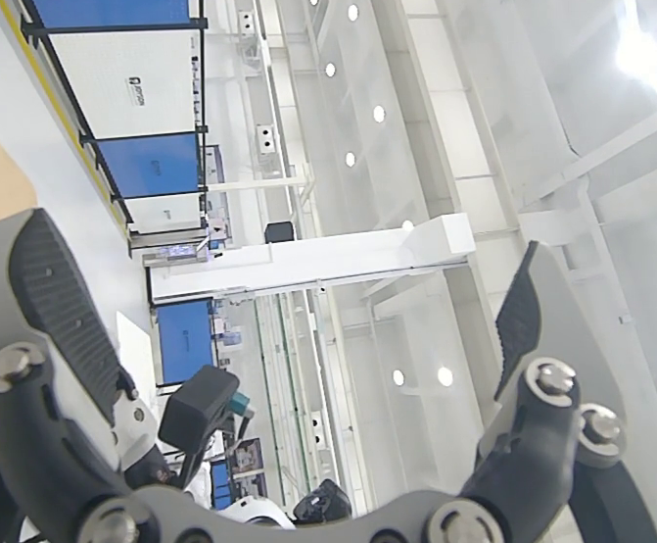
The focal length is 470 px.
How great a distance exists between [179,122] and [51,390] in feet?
13.047

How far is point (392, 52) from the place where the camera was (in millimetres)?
6179

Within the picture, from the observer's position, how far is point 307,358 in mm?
7642

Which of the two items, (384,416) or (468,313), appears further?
(384,416)

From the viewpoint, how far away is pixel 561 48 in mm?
4631

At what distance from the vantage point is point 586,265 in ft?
15.794

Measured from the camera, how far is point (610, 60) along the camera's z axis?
4.246 metres

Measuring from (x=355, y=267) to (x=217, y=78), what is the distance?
357.3 cm

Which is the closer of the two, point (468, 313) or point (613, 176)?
point (613, 176)

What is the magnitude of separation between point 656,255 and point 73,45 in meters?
4.868

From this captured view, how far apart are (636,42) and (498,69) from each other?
1524 mm

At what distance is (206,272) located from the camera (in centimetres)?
599.4

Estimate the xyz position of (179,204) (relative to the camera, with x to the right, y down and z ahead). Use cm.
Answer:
(-163.4, -73.8, 502.6)

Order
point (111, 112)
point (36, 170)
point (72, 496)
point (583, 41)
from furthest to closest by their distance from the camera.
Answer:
point (583, 41), point (111, 112), point (36, 170), point (72, 496)

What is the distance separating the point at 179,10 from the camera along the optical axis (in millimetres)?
2663

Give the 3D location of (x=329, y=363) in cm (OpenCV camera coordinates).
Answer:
(1.9, 142.1, 752.1)

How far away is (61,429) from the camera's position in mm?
74

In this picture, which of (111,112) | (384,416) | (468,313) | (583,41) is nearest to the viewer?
(111,112)

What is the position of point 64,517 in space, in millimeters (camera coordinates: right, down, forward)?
(-37, 34, 65)

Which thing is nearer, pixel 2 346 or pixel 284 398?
pixel 2 346

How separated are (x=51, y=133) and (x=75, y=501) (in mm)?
3586

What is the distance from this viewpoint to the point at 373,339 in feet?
24.623

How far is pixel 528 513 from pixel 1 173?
17.78 inches
